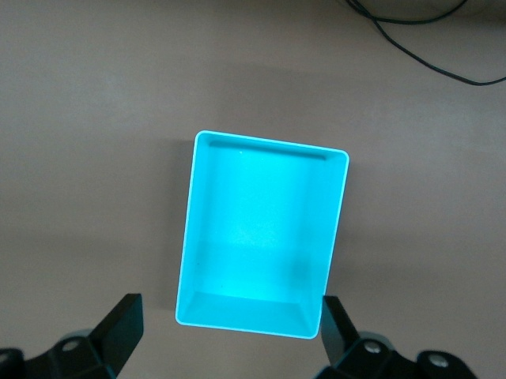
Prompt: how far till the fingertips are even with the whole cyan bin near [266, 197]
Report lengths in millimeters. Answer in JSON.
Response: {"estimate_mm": 416}

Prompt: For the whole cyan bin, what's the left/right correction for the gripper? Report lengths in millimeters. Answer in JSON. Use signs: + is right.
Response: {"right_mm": 36}

